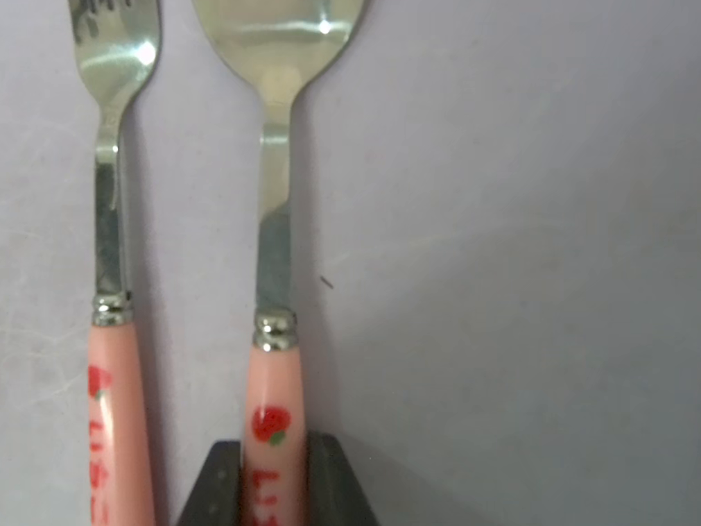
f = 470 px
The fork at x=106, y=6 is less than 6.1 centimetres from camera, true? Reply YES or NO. NO
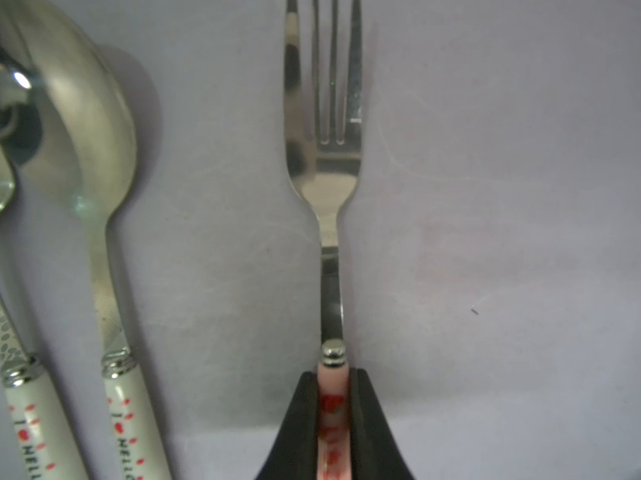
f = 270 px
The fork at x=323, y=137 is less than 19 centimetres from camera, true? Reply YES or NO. YES
